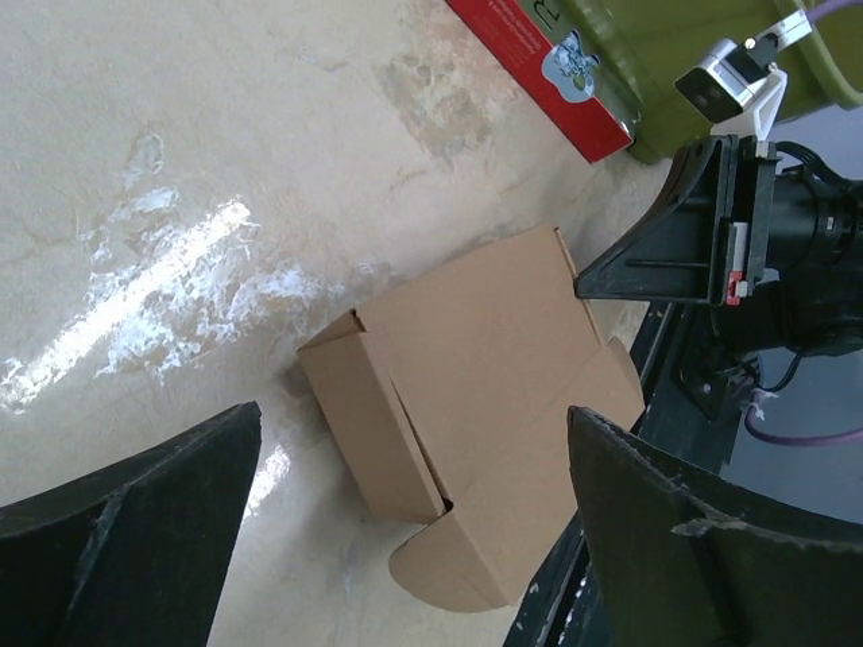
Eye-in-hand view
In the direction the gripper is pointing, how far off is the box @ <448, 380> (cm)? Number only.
6.1
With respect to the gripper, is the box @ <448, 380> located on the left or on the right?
right
